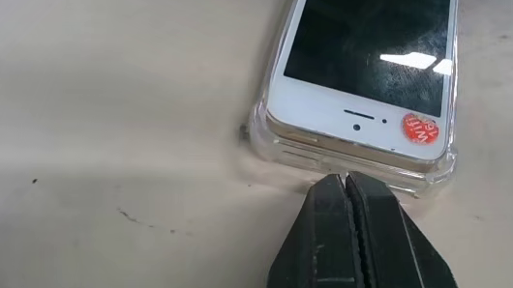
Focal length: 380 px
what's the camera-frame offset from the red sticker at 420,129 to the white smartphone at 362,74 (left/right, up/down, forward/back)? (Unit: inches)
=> 0.7 in to the left, then 0.7 in up, then 0.2 in forward
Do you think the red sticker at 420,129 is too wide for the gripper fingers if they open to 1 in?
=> no
